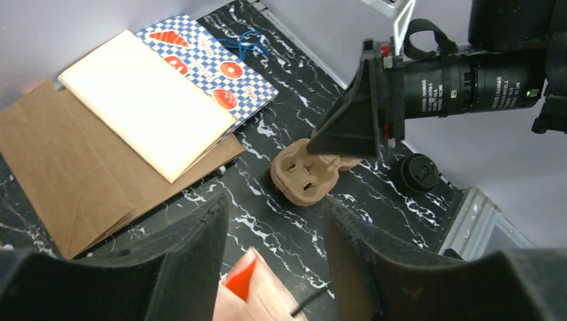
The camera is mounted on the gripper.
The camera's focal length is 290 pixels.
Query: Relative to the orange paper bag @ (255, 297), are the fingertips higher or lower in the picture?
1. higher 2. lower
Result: 1.
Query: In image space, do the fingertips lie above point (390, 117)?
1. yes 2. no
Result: 2.
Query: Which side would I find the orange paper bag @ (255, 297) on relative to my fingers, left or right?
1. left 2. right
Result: 1.
